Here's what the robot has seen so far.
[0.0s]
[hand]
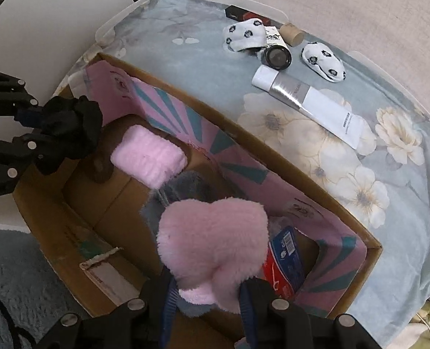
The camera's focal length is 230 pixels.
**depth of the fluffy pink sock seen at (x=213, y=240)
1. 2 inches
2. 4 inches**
2

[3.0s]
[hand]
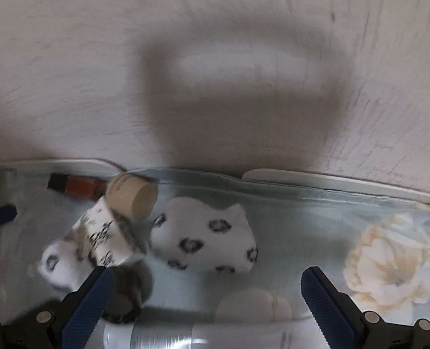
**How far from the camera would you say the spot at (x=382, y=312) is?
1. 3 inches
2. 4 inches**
2

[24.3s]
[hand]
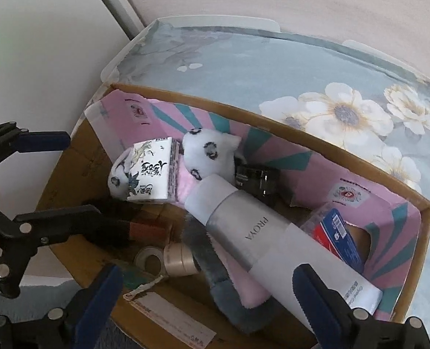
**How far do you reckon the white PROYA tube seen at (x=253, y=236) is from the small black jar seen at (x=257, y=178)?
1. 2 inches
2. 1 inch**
1

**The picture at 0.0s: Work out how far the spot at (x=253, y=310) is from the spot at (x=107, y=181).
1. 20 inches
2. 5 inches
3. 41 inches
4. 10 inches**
4

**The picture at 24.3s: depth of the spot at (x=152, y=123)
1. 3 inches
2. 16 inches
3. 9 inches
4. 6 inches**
3

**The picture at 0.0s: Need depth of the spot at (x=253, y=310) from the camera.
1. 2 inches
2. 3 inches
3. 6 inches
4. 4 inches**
2

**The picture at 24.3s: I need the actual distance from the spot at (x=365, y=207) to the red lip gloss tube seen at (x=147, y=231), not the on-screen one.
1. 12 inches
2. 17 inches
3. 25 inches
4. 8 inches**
4

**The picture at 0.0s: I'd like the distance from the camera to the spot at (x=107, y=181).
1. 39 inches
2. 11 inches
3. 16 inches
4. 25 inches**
2

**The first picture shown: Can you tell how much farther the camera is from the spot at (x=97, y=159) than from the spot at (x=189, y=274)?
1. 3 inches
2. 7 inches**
2

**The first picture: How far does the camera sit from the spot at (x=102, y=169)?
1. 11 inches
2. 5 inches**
1

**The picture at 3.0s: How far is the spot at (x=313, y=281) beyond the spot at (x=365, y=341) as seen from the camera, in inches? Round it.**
2 inches.

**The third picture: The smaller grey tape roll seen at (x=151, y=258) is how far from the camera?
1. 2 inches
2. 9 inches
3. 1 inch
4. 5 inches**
2

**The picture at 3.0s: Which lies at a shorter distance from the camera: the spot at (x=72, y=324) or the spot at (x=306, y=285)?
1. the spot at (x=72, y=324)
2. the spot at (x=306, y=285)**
1

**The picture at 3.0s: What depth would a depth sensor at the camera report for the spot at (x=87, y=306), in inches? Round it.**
3 inches.

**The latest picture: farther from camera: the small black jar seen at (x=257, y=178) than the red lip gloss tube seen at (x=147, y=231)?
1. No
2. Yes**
1

